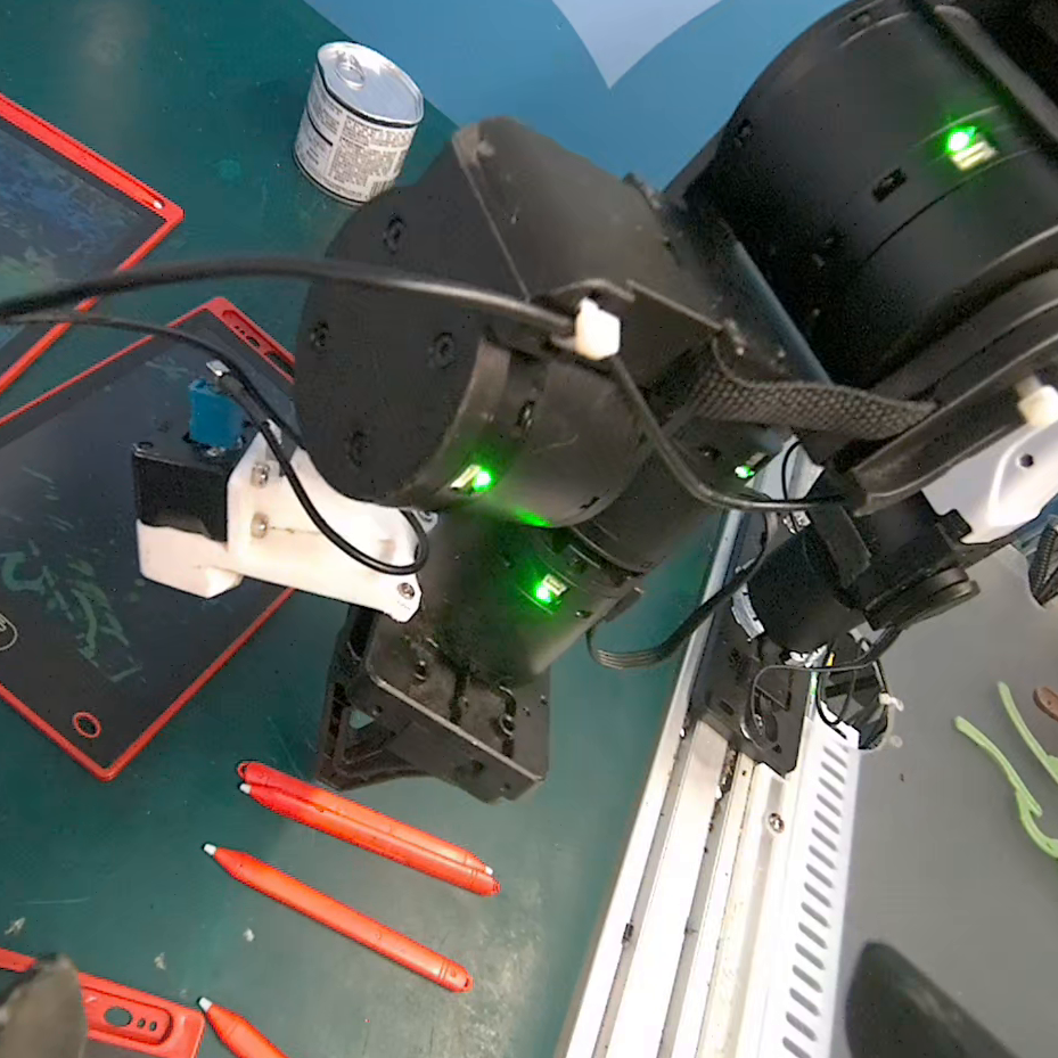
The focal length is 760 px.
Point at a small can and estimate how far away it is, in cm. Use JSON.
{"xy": [361, 106], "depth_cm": 47.6}
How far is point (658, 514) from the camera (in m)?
0.195
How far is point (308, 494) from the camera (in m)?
0.216
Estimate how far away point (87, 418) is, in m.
0.354
